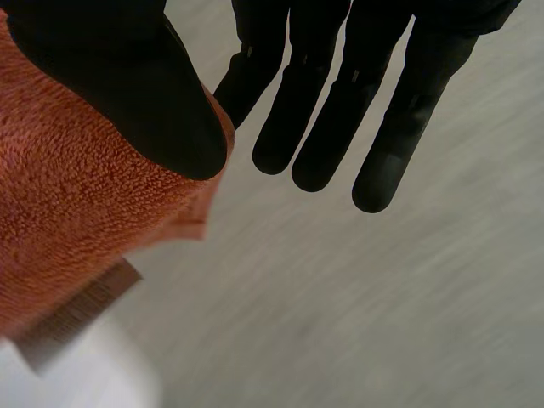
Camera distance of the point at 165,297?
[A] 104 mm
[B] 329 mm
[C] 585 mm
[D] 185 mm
[C] 585 mm
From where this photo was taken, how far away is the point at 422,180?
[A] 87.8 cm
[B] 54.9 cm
[B] 54.9 cm
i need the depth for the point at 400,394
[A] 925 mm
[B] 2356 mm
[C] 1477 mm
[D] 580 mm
[D] 580 mm
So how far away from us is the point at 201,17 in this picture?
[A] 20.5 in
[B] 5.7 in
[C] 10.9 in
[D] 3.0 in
[A] 20.5 in
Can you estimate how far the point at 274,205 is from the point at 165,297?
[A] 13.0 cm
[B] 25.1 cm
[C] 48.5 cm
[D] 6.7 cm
[B] 25.1 cm
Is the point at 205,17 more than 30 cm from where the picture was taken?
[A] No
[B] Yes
[B] Yes
